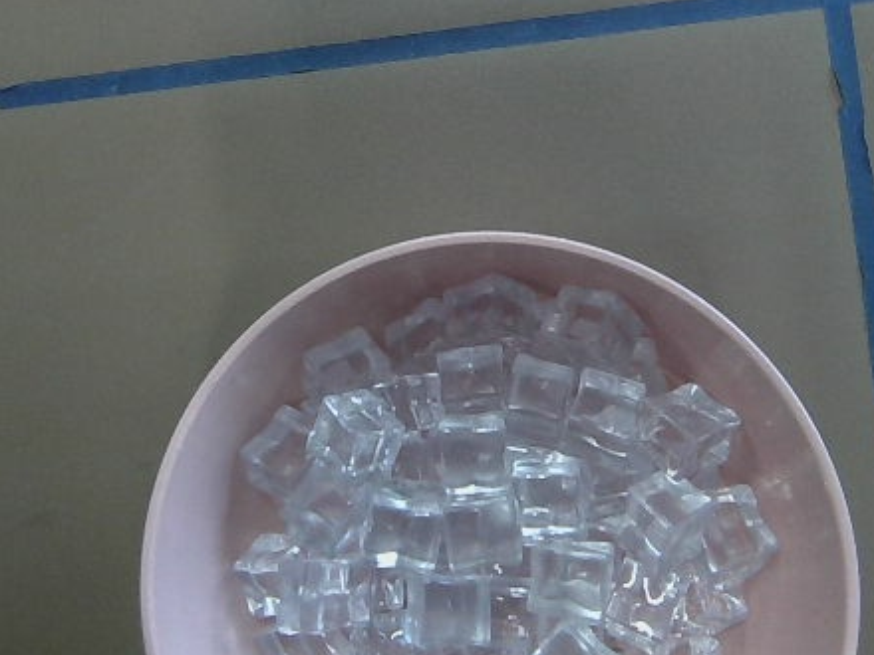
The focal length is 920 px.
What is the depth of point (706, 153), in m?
0.360
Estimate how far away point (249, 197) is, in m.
0.371
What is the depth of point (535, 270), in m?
0.295
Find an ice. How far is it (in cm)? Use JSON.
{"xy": [273, 455], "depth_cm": 31.4}
